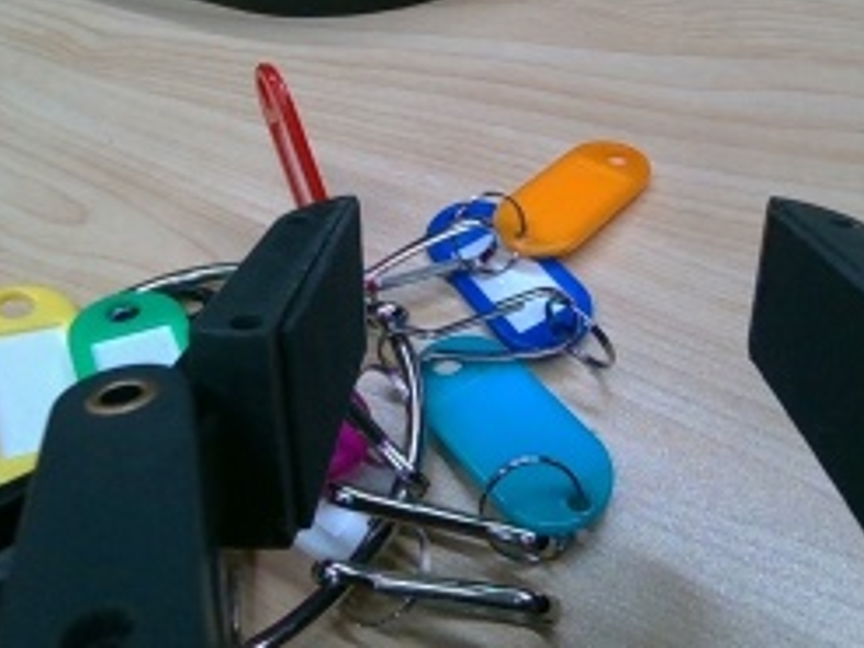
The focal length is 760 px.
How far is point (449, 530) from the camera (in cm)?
12.4
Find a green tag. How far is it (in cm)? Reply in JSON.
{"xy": [127, 331], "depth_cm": 14.8}
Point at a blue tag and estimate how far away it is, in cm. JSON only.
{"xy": [512, 436], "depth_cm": 13.5}
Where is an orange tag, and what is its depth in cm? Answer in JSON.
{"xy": [568, 201], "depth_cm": 17.7}
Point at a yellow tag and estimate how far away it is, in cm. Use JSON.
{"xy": [12, 324], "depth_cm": 14.9}
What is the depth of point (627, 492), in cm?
13.5
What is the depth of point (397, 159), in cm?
19.9
